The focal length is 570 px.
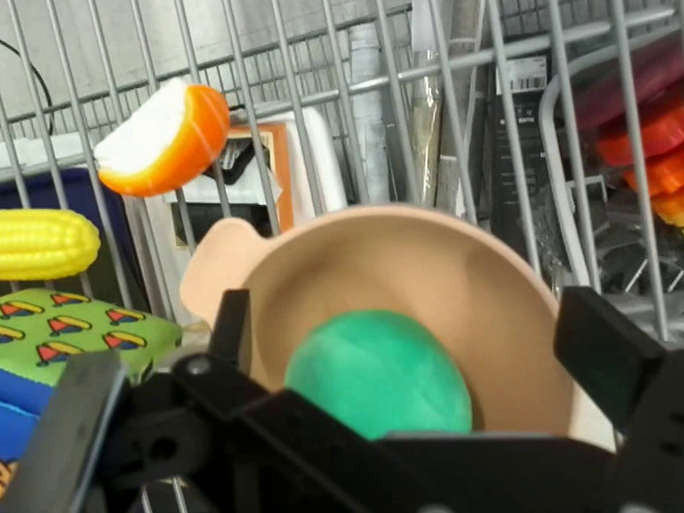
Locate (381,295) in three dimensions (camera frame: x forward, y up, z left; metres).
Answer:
(0.203, -0.014, -0.014)

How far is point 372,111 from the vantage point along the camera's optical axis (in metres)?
0.742

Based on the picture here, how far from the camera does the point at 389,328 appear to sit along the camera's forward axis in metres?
0.192

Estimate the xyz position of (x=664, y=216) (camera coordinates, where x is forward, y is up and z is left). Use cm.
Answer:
(58.5, 4.0, -31.9)

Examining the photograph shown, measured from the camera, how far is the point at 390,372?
0.179m

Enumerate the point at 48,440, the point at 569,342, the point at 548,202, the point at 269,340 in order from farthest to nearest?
the point at 548,202 → the point at 269,340 → the point at 569,342 → the point at 48,440

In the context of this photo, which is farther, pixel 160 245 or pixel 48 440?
pixel 160 245

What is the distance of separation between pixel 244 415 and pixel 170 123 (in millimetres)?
148

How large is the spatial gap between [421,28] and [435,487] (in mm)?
770

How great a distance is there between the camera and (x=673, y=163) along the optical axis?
1.765 ft

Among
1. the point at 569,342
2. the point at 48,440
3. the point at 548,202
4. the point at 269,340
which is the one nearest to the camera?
the point at 48,440

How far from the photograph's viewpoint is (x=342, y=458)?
8.1 cm

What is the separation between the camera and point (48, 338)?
0.684 ft

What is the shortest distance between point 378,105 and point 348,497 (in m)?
0.712

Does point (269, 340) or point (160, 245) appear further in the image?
point (160, 245)

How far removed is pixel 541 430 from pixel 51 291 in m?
0.219

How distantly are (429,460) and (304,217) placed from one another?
573mm

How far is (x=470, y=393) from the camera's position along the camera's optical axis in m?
0.199

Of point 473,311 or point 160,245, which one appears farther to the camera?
point 160,245

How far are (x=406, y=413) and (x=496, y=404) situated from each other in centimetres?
3.7

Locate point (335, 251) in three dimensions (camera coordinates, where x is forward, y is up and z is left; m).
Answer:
(0.193, 0.002, 0.002)

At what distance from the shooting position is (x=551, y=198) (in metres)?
0.657

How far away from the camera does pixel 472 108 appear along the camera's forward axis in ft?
2.328
